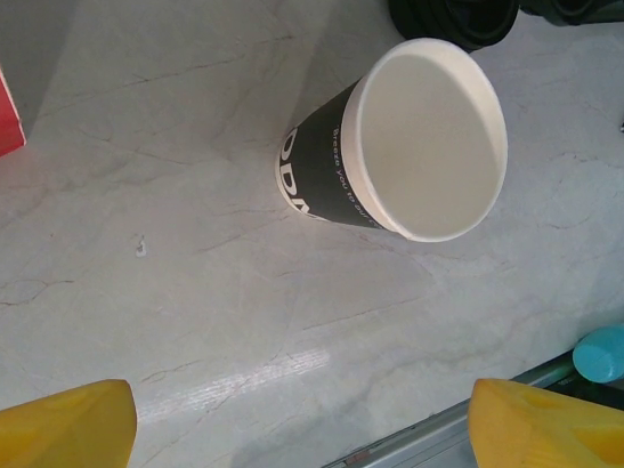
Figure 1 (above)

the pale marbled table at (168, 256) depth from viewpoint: 25 cm
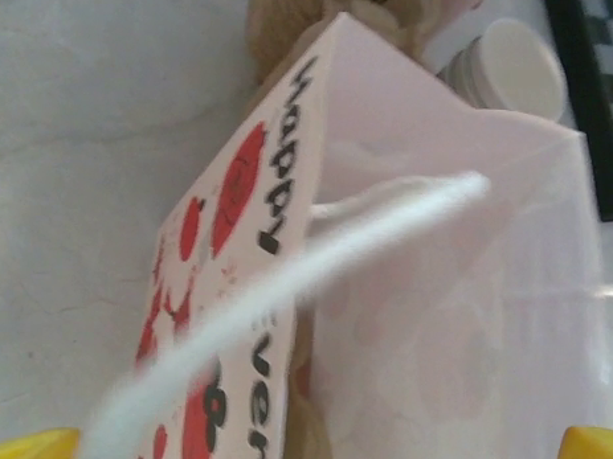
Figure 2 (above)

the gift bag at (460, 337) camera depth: 25 cm
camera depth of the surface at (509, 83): 39 cm
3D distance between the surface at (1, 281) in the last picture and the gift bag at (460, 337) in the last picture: 28 cm
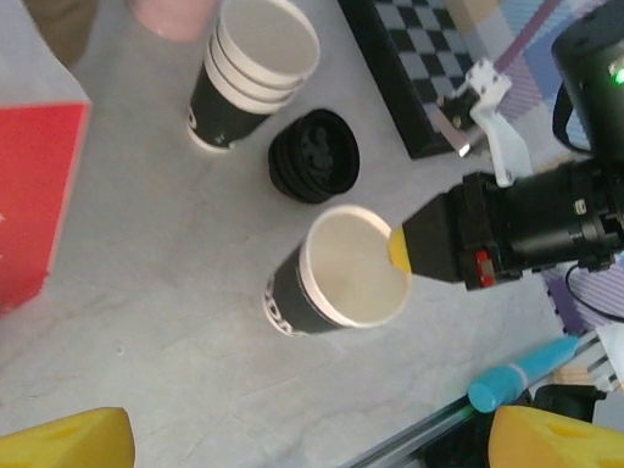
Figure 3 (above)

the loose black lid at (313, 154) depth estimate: 50 cm
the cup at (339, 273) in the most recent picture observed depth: 36 cm
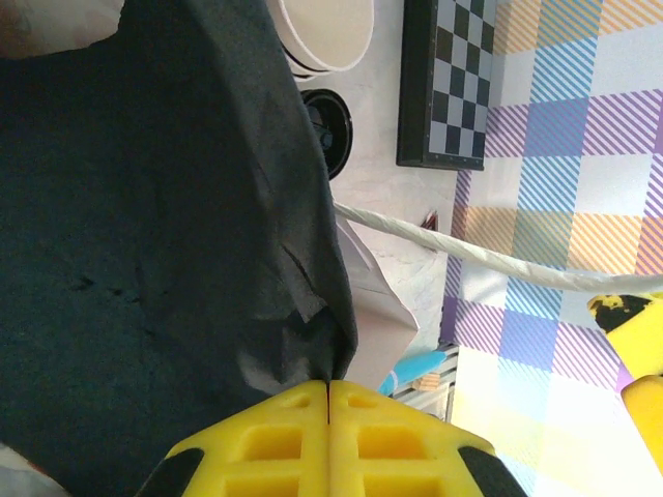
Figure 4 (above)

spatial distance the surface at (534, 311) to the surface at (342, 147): 47 cm
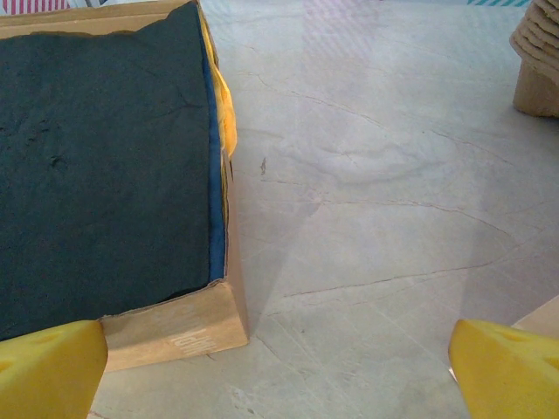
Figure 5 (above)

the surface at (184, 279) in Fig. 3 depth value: 43 cm
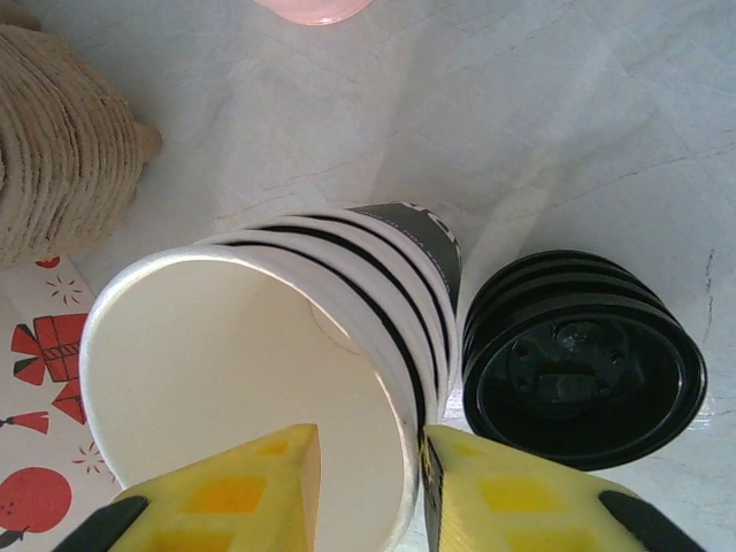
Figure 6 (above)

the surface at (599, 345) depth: 18 cm
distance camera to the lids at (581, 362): 19 cm
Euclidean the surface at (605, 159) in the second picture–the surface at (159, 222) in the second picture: 53 cm
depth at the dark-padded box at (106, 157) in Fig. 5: 15 cm
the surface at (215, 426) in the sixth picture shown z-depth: 14 cm
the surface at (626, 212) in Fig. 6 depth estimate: 21 cm
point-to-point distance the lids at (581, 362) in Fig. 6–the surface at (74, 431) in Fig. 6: 30 cm
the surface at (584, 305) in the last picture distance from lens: 16 cm
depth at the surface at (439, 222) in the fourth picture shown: 67 cm
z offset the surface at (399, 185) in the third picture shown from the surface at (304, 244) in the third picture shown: 29 cm
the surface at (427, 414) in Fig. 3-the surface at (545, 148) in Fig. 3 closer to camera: The surface at (427, 414) in Fig. 3
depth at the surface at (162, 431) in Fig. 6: 13 cm
